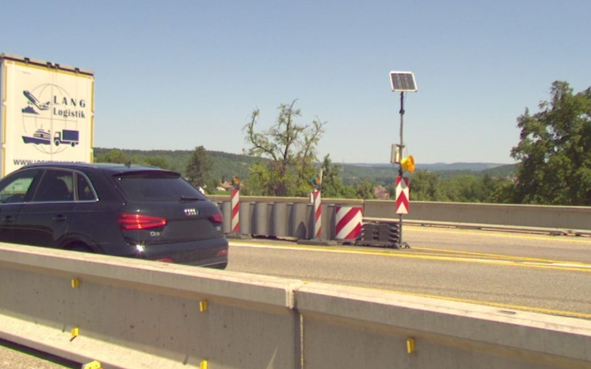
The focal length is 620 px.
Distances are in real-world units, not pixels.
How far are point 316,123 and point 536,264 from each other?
48.3 metres

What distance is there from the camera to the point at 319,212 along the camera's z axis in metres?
13.5

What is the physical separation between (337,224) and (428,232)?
20.0 ft

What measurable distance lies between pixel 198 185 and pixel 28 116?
24.5 ft

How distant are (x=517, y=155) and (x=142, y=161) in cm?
5928

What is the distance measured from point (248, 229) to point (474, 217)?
48.2 feet

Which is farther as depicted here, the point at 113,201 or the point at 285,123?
the point at 285,123

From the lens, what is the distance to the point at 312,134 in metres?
57.7

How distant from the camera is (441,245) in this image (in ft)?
47.0

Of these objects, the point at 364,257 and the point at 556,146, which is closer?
the point at 364,257

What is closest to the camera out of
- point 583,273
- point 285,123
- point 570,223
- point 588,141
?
point 583,273

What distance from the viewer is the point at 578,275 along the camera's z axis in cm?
944

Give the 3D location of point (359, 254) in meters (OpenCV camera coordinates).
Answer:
(1.20, 1.28, 11.83)

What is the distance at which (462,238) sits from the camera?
16.7 m

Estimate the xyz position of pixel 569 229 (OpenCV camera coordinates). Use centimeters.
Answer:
(764, 121, 1792)

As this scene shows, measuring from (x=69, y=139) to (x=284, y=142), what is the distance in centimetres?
4305

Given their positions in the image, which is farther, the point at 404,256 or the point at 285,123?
the point at 285,123

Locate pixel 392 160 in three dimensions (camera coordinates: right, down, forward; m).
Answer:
(2.02, -0.50, 13.05)

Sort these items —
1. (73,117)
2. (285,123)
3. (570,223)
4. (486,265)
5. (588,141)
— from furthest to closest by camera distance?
1. (285,123)
2. (588,141)
3. (570,223)
4. (73,117)
5. (486,265)

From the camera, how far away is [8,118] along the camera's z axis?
39.9 ft

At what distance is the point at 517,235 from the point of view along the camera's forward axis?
18.0m

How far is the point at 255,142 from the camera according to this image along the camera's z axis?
56286 mm

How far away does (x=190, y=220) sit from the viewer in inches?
231
